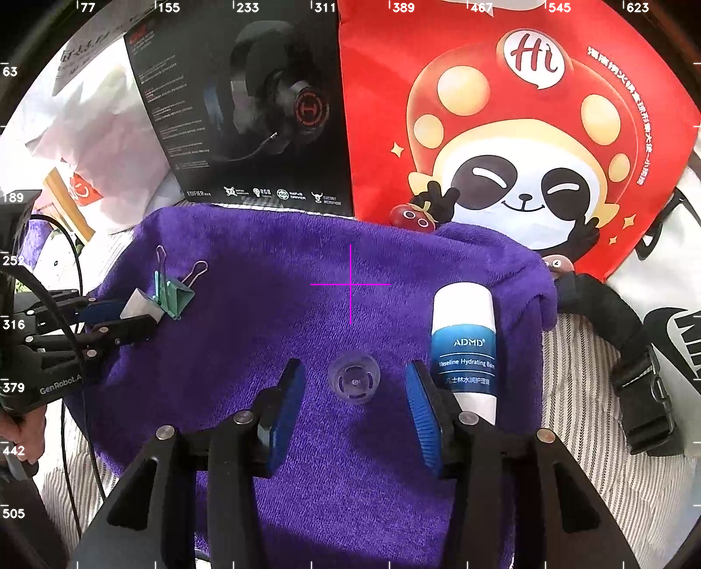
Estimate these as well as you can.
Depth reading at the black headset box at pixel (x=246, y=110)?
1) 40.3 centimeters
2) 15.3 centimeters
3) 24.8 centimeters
2
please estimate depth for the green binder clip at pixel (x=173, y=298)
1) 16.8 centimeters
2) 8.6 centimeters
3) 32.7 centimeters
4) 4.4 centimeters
1
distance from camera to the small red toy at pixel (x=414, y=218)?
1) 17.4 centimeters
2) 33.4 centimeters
1
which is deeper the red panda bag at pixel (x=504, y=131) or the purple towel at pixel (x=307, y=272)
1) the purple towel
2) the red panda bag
1
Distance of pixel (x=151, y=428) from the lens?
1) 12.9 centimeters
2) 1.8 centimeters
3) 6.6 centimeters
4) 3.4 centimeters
1
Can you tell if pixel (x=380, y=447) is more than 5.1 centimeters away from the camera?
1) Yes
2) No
1
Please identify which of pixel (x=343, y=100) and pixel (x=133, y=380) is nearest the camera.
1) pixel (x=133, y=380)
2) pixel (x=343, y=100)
2
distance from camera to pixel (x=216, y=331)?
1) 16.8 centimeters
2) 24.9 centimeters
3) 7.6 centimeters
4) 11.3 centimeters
1
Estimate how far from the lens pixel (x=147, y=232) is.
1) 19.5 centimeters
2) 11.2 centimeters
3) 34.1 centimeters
1
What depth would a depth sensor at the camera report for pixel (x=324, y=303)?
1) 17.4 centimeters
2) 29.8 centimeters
1
